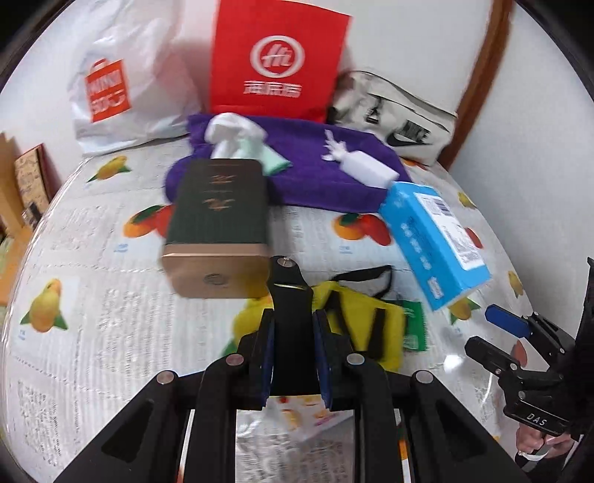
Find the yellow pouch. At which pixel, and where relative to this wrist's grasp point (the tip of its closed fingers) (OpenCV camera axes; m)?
(366, 320), offset (0.062, 0.018, 0.051)

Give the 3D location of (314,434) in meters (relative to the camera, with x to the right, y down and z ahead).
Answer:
(0.016, 0.133, 0.134)

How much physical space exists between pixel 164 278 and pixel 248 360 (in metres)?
0.146

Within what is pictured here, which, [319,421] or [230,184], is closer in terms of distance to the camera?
[319,421]

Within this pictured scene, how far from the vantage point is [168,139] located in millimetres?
324

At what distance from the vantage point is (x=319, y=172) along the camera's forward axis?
0.325m

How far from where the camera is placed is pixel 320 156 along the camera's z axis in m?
0.358

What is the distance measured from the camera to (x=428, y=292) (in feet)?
0.738

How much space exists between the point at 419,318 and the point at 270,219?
19.4cm

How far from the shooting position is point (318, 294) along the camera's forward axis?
185mm

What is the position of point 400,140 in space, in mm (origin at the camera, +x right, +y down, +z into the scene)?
(235, -259, 415)

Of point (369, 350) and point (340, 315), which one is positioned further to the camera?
point (340, 315)

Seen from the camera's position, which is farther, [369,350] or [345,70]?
[345,70]

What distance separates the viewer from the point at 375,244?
0.264 meters

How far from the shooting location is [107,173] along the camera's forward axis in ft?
0.823

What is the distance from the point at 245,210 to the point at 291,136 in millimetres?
284

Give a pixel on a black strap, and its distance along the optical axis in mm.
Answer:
[291, 297], 121 mm

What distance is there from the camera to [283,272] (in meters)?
0.138

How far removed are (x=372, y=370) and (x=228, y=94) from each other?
17.37 inches
